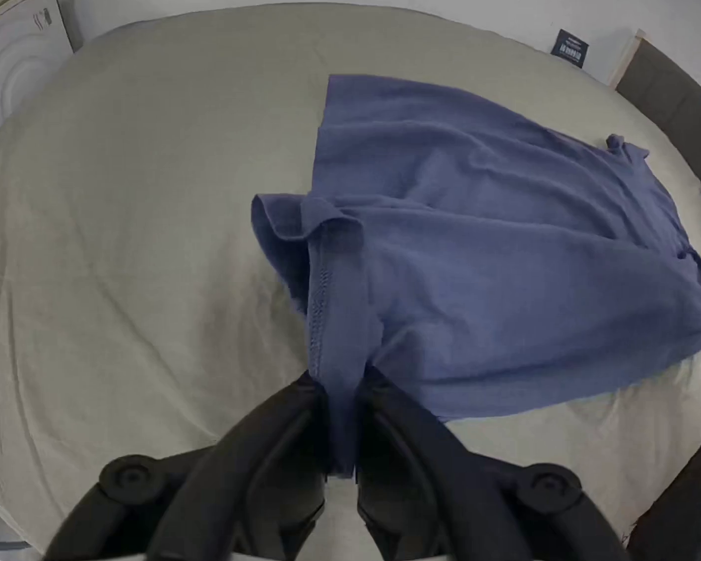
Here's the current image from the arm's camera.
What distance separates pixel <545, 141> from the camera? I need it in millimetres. Roughly 255 millimetres.
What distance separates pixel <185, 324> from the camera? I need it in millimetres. Roughly 154 millimetres.
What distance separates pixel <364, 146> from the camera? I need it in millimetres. Roughly 219 millimetres.
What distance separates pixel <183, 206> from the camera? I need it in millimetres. Roughly 185 millimetres.
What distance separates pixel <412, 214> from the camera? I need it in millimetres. Roughly 193 millimetres.
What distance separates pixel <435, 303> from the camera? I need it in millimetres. Roughly 178 millimetres.
